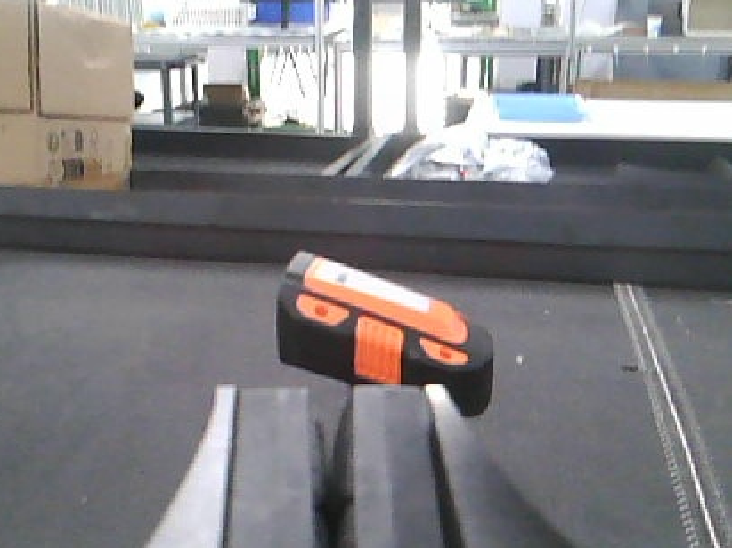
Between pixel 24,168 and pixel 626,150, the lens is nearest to pixel 24,168.
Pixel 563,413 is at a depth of 66.0cm.
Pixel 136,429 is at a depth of 63.3cm.
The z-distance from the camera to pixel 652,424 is 64.5cm.
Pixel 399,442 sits 10.5cm from the camera.
